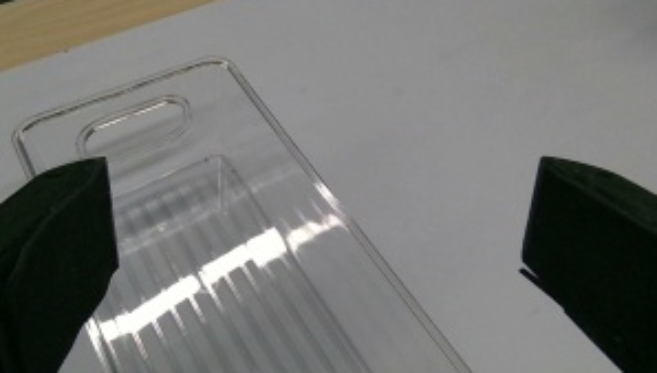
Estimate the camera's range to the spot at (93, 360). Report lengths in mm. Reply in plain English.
The depth of the spot at (93, 360) is 208 mm.
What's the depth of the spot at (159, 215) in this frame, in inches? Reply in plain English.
The spot at (159, 215) sits 9.9 in from the camera.
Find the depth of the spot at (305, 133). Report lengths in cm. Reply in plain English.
The distance between the lens and the spot at (305, 133) is 30.1 cm.
